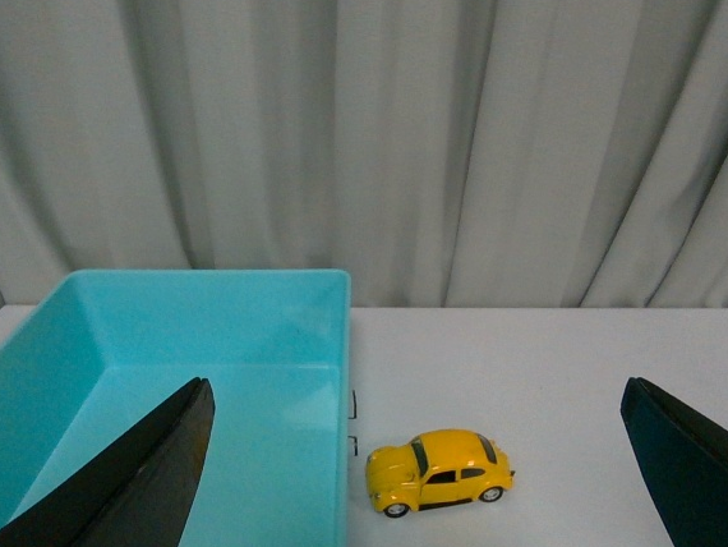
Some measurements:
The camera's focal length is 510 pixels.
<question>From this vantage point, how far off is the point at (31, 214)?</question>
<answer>Approximately 49.2 cm.</answer>
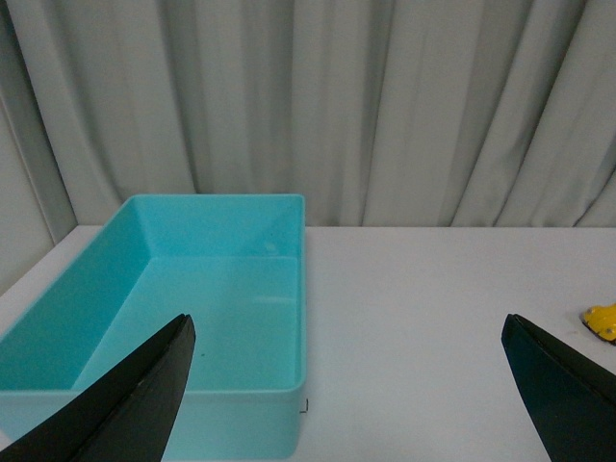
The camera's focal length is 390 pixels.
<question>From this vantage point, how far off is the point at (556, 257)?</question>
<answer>Approximately 62.7 cm.</answer>
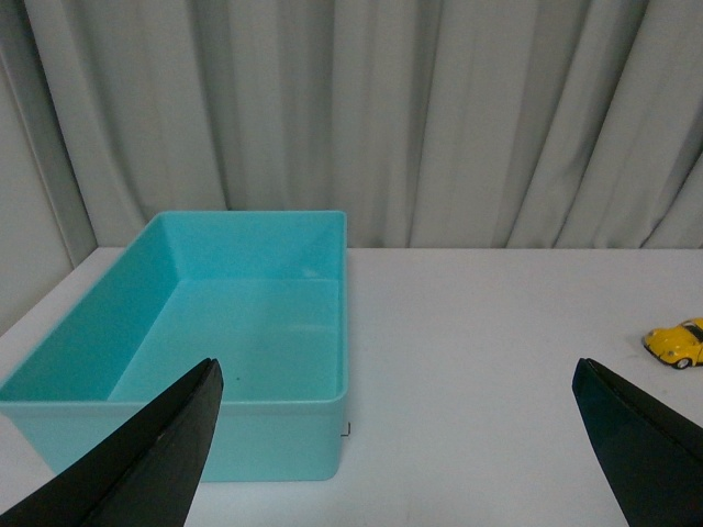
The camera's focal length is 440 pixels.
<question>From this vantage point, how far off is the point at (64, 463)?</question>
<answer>Approximately 31.7 cm.</answer>
